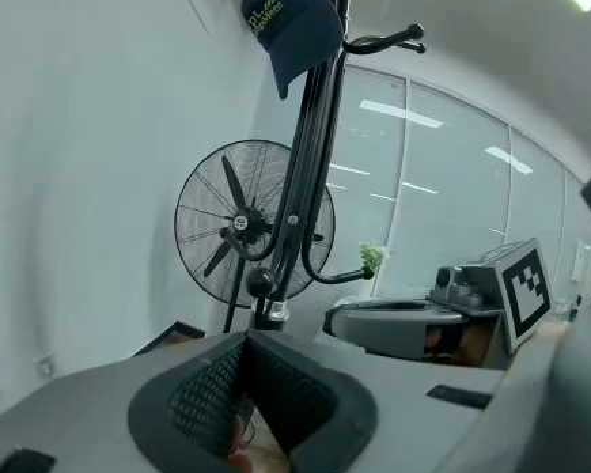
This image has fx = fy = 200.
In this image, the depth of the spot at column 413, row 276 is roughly 4.7 ft.
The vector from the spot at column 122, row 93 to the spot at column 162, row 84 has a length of 0.8 ft.
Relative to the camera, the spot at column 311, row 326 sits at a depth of 4.6 ft.
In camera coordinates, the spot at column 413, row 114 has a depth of 4.5 ft.
